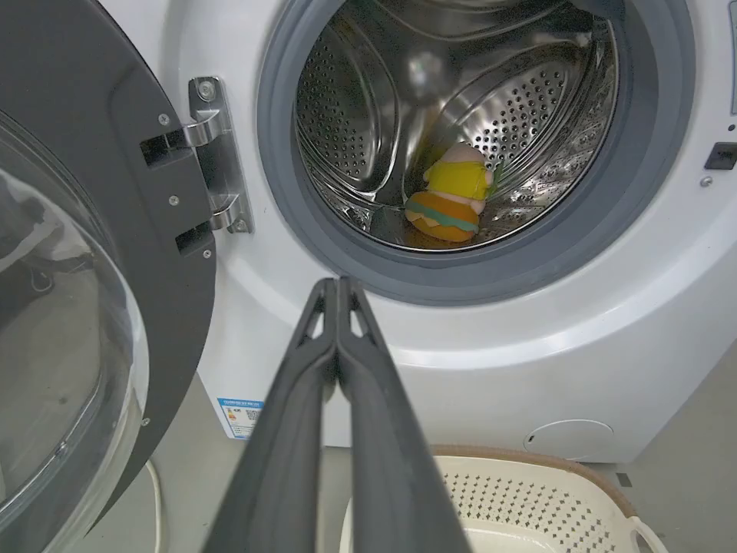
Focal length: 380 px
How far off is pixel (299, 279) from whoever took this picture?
roughly 42.1 cm

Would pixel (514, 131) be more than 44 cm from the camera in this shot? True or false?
true

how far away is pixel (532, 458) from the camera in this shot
roughly 45.2 cm

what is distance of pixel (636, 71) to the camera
roughly 31.4 cm

